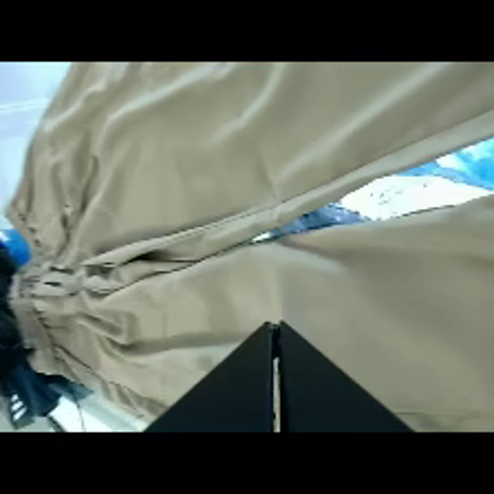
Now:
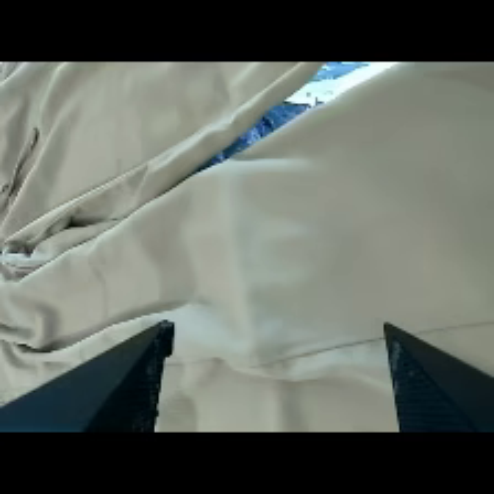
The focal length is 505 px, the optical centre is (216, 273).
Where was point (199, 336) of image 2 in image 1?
hidden
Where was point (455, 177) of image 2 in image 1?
[432, 315]
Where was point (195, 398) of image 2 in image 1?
hidden
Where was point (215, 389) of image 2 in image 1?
hidden
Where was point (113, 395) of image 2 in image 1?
on the gripper
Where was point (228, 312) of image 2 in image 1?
hidden
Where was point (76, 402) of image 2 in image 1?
on the gripper
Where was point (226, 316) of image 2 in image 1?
hidden
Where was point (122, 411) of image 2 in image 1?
on the gripper
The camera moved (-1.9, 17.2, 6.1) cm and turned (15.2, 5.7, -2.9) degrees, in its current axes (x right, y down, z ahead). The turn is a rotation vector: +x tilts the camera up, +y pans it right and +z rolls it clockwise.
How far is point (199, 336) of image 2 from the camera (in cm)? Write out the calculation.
In image 1: hidden, so can't triangulate
Depth ≈ 39.4 cm
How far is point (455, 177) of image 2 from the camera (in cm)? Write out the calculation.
In image 1: (432, 315)
Lens distortion: small
Without the rotation = (432, 315) rotated by (-15.2, -5.7, 2.9) degrees = (380, 462)
Shift in y = 462 - 177 = 285 px
Pixels from centre = 462 - 273 = 189 px
Depth = (focal length * move down - pixels from centre * move ahead) / shift = (505 * 17.2 - 189 * 6.1) / 285 = (8686 - 1152.9) / 285 = 7533.1 / 285 = 26.4 cm
